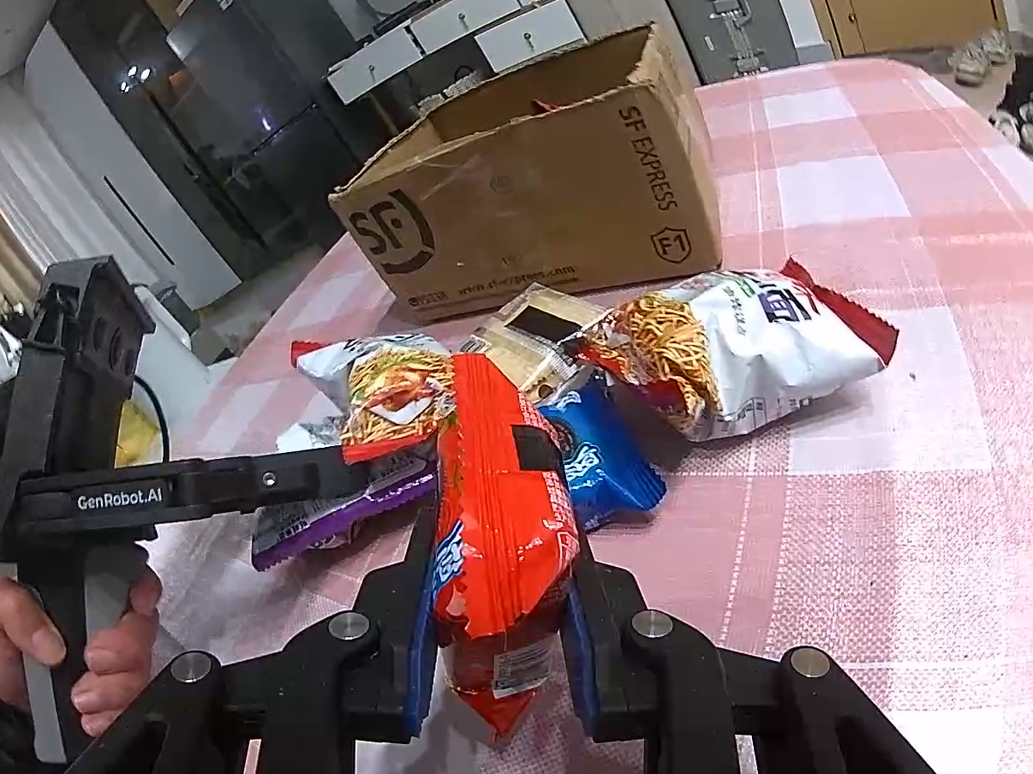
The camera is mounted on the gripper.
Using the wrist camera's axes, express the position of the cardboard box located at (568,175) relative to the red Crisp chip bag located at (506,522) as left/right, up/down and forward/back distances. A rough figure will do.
right by 3 centimeters, then up by 12 centimeters, then forward by 12 centimeters

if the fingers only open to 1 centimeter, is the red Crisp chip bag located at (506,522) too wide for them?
yes

